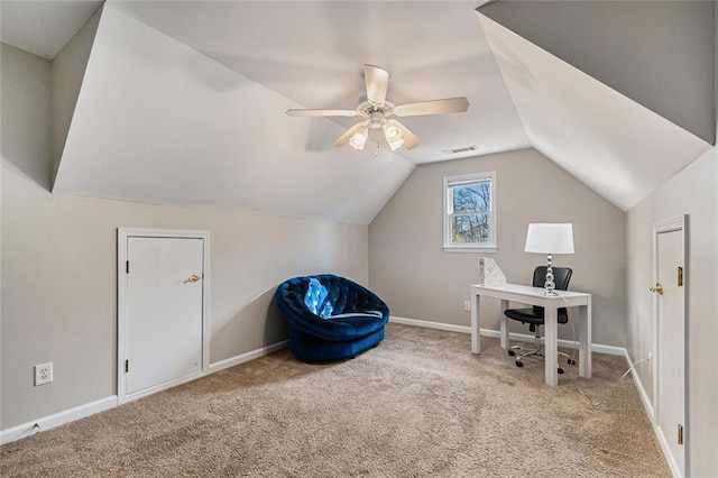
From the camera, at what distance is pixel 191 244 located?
308cm

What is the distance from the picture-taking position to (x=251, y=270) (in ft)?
12.0

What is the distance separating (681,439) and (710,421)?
1.70ft

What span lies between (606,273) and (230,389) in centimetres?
403

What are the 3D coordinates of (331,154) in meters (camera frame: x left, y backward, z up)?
(0.30, -3.67, 0.92)

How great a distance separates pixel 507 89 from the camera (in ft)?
8.34

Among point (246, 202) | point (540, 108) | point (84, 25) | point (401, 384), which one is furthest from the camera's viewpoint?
point (246, 202)

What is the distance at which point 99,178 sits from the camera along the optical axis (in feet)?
7.88

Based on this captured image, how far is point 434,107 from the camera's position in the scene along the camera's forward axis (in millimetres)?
2184

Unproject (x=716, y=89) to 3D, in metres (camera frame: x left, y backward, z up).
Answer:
(-1.29, -1.21, 0.54)

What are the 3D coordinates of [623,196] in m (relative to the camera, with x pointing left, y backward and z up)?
(-2.44, -3.12, 0.39)

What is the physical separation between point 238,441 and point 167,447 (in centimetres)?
41

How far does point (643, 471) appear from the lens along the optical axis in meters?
1.81

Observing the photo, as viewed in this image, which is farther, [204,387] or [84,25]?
[204,387]

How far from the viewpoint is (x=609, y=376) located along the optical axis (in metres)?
3.06

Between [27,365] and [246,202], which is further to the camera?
[246,202]

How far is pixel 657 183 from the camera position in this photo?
2102 millimetres

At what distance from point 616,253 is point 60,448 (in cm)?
503

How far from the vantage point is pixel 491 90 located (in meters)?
2.59

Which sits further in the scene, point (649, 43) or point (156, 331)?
point (156, 331)

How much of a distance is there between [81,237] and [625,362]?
4.92 metres

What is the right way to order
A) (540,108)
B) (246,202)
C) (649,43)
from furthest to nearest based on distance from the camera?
(246,202)
(540,108)
(649,43)

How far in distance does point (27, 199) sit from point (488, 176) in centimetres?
454
